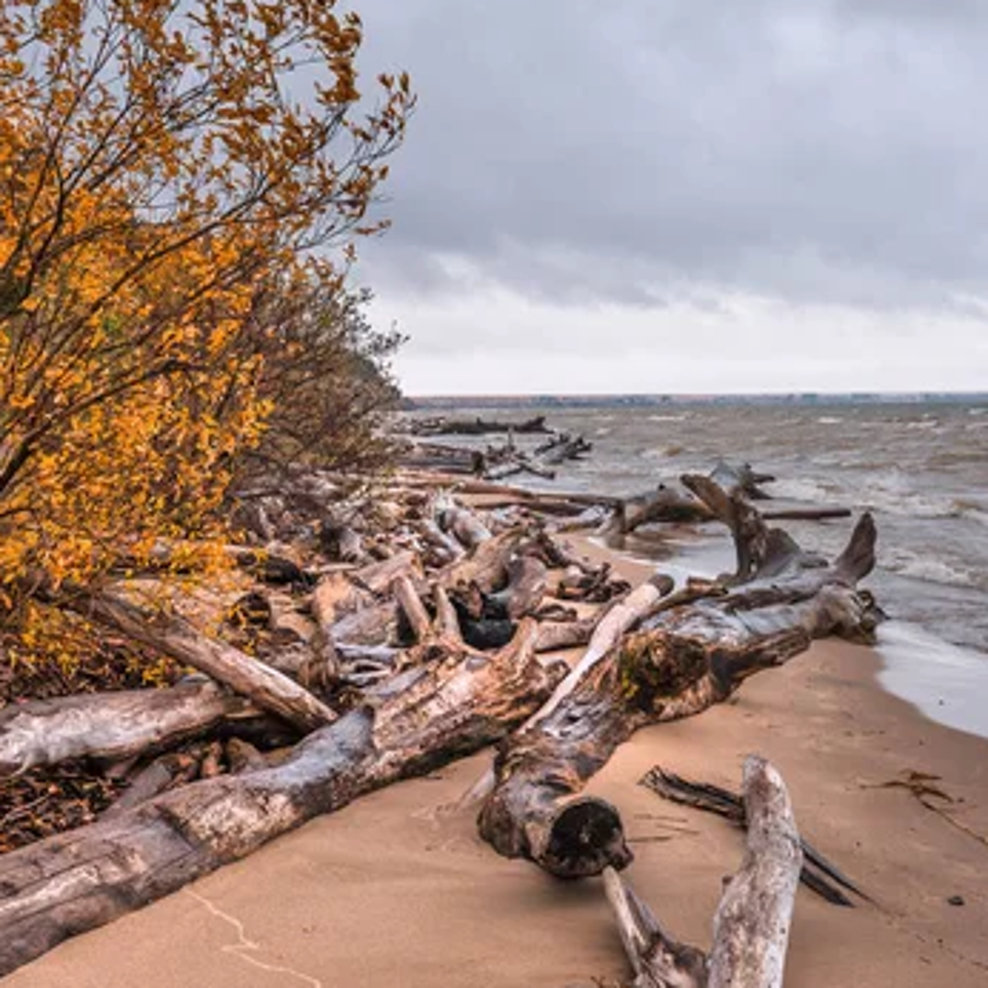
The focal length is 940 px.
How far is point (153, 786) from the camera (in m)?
4.482
